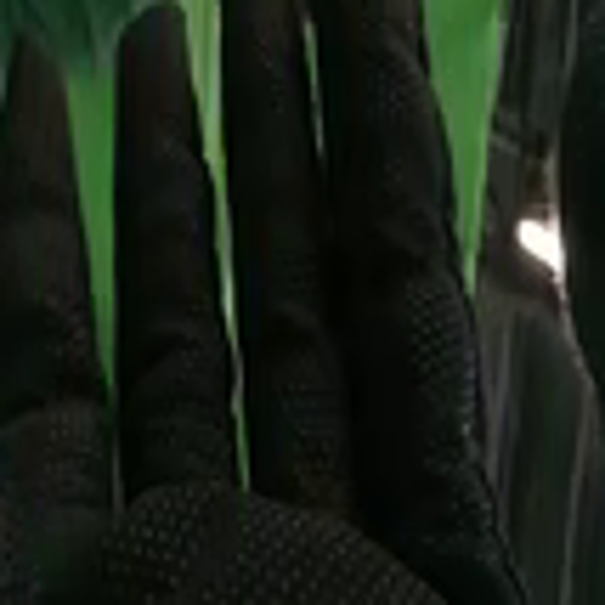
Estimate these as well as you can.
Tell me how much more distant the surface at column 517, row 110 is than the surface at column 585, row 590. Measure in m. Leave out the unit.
0.45
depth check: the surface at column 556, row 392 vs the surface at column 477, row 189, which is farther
surface at column 556, row 392
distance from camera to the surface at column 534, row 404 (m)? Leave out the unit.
2.56
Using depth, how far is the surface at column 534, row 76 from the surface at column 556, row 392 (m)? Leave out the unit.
0.75
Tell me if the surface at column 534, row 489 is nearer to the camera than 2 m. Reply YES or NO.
NO
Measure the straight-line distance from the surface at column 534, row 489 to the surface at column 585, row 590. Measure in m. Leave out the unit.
0.27
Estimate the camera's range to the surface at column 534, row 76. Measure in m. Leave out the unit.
2.71
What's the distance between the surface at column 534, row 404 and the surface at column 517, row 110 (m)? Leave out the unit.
0.72
